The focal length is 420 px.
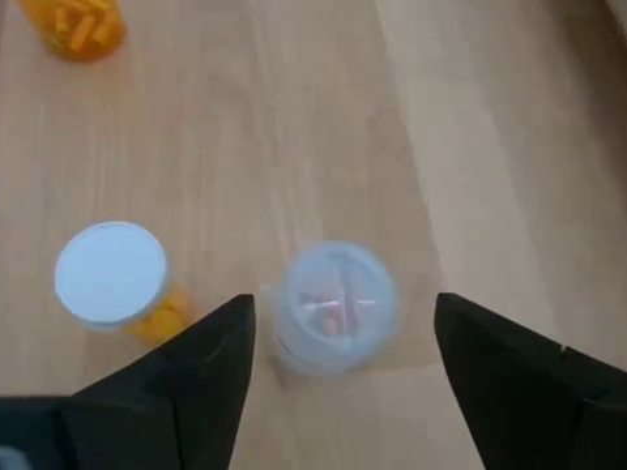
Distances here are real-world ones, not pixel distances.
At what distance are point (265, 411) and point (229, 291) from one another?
0.154 ft

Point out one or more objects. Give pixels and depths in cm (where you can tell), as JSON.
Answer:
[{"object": "orange bottle", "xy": [118, 277], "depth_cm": 10.3}, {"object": "clear bottle", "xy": [336, 303]}]

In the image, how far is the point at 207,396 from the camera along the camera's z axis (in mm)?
69

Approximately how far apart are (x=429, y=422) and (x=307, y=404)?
0.05 metres

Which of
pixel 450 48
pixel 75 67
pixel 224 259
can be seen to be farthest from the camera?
pixel 450 48

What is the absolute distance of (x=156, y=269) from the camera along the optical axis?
105 millimetres

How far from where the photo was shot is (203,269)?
0.549ft

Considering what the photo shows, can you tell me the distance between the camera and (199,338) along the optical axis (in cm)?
7.7

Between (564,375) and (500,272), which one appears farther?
(500,272)

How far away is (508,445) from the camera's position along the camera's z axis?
0.248 ft

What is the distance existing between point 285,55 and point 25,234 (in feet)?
0.47

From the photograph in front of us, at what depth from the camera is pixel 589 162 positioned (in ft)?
0.70

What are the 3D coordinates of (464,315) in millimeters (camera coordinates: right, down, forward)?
(32, 17, 90)

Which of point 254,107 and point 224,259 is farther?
point 254,107

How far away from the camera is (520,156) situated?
20.8 centimetres

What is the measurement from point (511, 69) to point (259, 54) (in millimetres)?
135

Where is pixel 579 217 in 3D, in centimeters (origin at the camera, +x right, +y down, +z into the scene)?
(12.5, -0.8, 20.0)

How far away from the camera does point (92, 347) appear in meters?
0.15
